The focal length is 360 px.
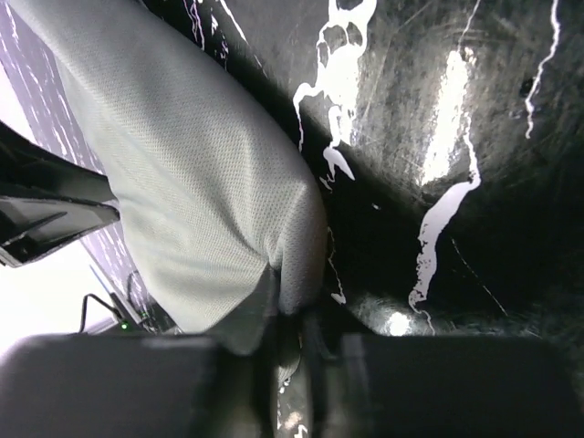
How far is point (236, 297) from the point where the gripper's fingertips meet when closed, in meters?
0.036

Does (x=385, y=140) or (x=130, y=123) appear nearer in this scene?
(x=385, y=140)

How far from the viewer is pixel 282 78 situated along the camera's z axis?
0.382ft

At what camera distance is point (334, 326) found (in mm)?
82

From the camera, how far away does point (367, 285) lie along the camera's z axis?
12.7 cm

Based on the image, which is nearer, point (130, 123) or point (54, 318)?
point (130, 123)

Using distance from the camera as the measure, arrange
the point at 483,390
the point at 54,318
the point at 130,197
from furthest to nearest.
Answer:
1. the point at 54,318
2. the point at 130,197
3. the point at 483,390

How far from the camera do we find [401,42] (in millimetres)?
83

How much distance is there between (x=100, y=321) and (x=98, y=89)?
0.697 m

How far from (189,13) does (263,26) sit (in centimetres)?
4.6

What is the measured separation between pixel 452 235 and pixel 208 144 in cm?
8.8

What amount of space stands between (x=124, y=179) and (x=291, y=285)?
0.138 m

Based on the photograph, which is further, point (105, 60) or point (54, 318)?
point (54, 318)

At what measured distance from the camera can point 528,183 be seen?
0.246ft

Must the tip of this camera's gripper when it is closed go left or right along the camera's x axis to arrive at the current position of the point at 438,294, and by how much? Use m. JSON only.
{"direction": "right", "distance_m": 0.044}

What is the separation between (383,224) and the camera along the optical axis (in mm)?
110

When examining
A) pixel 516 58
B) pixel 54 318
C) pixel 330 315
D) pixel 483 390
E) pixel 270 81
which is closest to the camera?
pixel 483 390

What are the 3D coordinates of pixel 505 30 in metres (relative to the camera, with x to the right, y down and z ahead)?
(0.040, -0.037, 0.067)

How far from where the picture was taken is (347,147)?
0.108 meters

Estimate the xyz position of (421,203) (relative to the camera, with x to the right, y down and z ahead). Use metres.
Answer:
(0.034, -0.005, 0.097)

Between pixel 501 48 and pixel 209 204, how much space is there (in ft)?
0.357

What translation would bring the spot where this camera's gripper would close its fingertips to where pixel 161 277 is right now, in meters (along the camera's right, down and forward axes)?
(-0.080, 0.014, 0.068)

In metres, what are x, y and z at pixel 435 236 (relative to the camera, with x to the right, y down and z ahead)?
(0.038, 0.004, 0.098)

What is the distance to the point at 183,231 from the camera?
0.568ft

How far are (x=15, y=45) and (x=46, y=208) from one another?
30.9cm

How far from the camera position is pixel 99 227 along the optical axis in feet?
0.928

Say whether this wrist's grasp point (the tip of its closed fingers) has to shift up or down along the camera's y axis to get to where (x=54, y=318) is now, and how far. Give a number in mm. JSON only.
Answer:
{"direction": "down", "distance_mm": 220}
